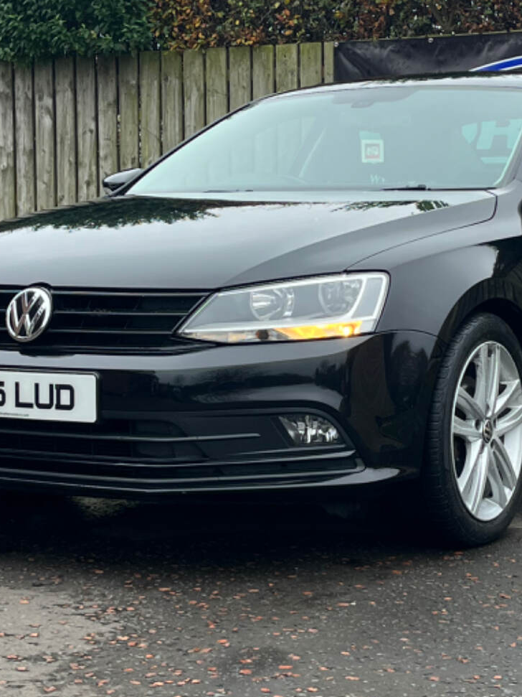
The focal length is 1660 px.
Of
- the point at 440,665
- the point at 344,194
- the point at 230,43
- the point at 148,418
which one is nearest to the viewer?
the point at 440,665

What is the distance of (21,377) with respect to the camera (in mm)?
4874

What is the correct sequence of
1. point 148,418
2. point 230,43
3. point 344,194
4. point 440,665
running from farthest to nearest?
point 230,43 > point 344,194 > point 148,418 > point 440,665

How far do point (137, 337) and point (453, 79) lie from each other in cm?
222

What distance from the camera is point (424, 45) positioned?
1001cm

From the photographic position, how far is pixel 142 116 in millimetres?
11150

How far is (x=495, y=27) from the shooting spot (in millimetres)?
10144

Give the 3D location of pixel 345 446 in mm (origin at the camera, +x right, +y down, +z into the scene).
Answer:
(239, 274, 4687)

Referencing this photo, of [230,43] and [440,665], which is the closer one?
[440,665]

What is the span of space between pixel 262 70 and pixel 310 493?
20.7 ft

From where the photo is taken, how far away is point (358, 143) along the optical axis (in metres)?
6.08

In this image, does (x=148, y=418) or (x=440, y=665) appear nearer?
(x=440, y=665)

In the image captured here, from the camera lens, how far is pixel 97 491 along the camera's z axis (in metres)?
4.82

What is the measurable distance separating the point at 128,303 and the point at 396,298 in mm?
773

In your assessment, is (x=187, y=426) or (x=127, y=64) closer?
(x=187, y=426)

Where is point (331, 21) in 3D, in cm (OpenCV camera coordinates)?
(46, -212, 1070)

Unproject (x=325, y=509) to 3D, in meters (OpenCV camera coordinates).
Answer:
(0.22, 0.54, 5.64)

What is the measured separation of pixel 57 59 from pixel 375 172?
6.02 meters

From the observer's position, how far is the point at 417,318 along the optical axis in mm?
4842

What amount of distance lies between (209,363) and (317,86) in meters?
2.41

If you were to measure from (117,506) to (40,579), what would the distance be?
1.12 metres

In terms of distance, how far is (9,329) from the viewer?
495 cm

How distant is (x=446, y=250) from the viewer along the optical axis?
5.04m
